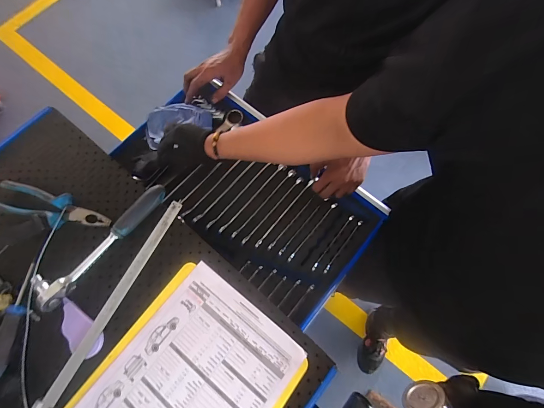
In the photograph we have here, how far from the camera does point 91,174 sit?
48.7 cm

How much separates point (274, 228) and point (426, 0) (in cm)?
45.9

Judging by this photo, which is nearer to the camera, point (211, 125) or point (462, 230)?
point (462, 230)

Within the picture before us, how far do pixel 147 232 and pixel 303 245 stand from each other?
0.325m

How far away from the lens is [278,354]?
40.5 centimetres

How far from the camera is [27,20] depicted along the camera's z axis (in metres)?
1.856

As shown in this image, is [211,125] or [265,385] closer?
[265,385]

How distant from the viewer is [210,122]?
2.270ft

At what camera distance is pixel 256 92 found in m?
0.815

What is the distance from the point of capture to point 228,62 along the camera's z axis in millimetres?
642

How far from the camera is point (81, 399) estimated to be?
38.1 centimetres

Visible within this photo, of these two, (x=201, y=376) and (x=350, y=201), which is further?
(x=350, y=201)

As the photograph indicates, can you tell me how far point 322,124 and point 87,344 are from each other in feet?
1.543

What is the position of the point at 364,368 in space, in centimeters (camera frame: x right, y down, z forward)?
(39.1, 70.3, 120.3)

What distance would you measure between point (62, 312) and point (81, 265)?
0.074m

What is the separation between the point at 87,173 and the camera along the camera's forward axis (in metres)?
0.488

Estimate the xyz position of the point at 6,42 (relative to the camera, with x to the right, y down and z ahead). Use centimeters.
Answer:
(-176.0, -107.2, 179.4)

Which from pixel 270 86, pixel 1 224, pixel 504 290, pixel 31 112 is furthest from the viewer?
pixel 31 112

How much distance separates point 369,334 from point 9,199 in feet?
4.121

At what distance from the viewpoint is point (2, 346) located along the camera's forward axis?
0.371m

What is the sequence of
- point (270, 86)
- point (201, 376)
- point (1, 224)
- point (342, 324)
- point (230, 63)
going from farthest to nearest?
point (342, 324) → point (270, 86) → point (230, 63) → point (1, 224) → point (201, 376)

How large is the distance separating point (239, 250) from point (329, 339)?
0.946m

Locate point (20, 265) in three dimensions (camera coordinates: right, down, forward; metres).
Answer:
(-0.402, 0.098, 0.433)
